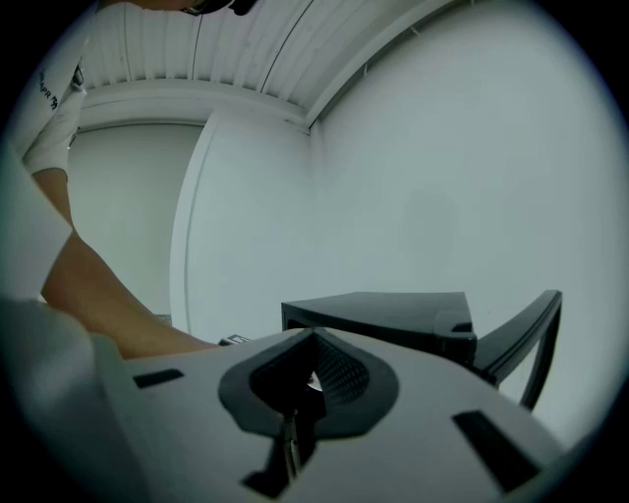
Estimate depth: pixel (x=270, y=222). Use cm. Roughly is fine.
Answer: About 105 cm.
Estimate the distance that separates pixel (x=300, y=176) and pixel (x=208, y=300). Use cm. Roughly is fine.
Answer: Estimated: 120 cm.
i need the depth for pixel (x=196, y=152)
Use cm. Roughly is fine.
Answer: 79 cm from the camera.
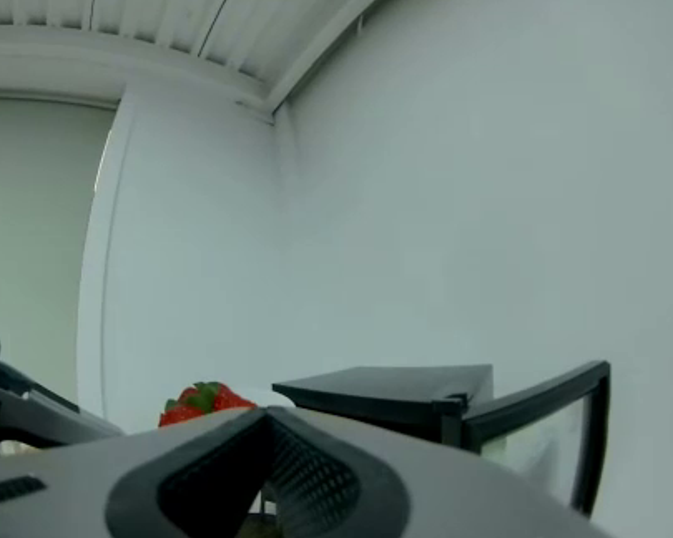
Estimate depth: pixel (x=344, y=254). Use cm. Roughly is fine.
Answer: About 118 cm.
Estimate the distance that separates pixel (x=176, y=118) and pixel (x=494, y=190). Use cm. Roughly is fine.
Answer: Estimated: 156 cm.
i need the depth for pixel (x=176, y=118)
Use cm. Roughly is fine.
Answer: 112 cm from the camera.
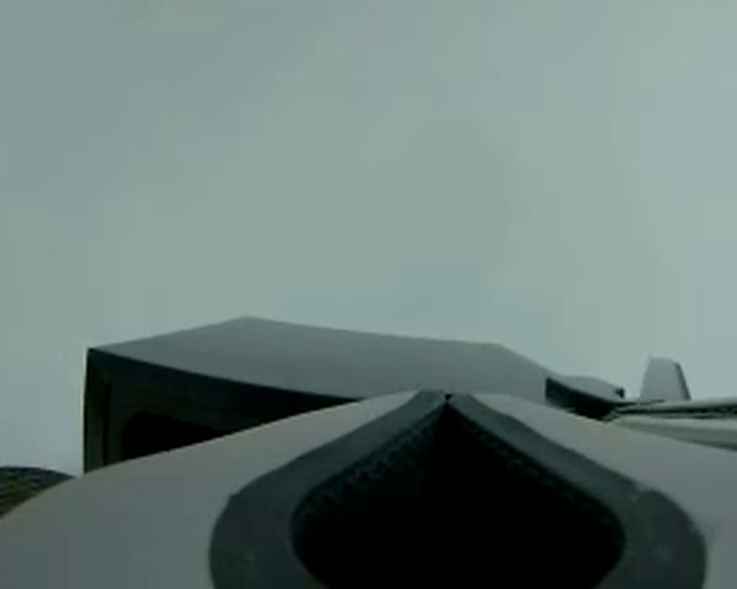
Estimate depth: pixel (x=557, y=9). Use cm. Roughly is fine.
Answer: About 75 cm.
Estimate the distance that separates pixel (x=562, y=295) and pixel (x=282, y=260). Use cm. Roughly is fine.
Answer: Estimated: 58 cm.
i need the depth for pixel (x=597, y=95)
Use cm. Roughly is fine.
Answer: 75 cm from the camera.
